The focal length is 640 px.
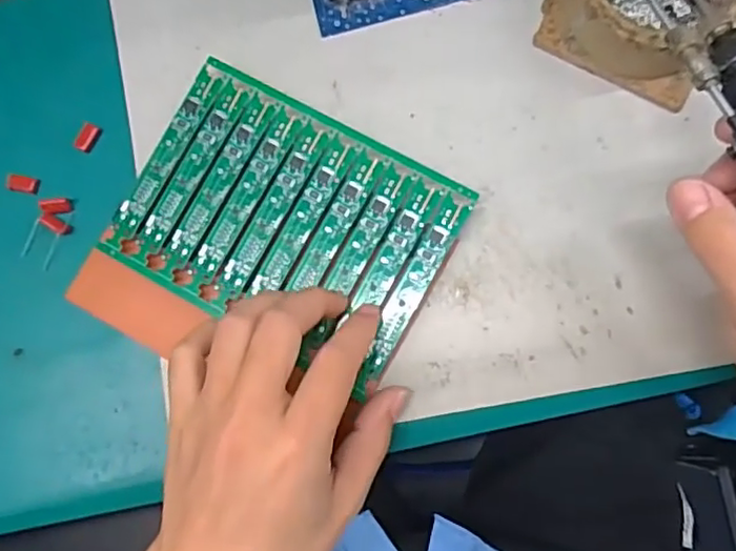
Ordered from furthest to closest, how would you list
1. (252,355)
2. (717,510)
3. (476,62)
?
1. (476,62)
2. (717,510)
3. (252,355)

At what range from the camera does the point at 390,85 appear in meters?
0.360

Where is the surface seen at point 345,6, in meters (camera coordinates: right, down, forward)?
(-0.013, -0.151, 0.363)

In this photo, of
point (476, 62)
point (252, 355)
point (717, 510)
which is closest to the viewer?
point (252, 355)

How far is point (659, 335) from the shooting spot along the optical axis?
0.323 metres

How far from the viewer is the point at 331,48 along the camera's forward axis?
362 millimetres

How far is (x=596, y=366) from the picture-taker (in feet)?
1.063

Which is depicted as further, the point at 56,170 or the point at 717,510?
the point at 56,170

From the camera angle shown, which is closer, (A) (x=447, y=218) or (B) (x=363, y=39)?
(A) (x=447, y=218)

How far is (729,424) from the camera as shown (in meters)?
0.325

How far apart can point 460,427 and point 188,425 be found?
0.137m

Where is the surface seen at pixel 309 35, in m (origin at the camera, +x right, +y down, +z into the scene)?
(-0.033, -0.136, 0.363)

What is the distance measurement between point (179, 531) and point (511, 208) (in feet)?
0.735

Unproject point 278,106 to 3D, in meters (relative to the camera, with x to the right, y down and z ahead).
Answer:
(-0.048, -0.091, 0.346)

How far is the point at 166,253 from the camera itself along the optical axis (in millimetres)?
342

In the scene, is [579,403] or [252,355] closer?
[252,355]

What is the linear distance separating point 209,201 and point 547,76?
0.194 meters

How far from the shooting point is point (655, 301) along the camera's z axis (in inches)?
12.89

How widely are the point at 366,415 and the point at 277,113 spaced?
0.544 feet

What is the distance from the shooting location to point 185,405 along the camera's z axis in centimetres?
29.1

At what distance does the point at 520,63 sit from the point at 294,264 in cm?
16.5

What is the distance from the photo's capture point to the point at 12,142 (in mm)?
368

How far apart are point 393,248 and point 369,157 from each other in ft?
0.165
